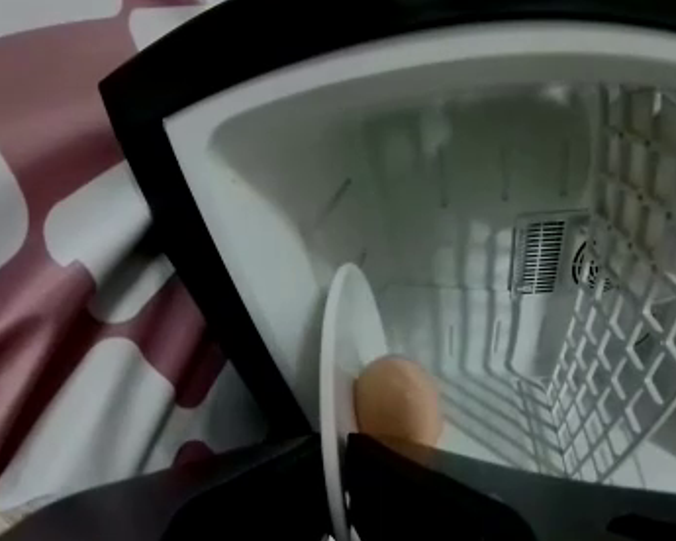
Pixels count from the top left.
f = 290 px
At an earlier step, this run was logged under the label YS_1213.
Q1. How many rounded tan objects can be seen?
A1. There is one rounded tan object.

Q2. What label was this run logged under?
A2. The run was logged under the label YS_1213.

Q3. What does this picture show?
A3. A dark gripper holds a thin white plate inside a white-lined compartment with a white rack, next to a rounded tan object, with red and white patterned fabric outside on the left.

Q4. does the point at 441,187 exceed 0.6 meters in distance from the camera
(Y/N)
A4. N

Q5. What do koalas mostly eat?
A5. Eucalyptus leaves

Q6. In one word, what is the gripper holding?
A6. Plate

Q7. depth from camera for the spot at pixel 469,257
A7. 0.29 meters

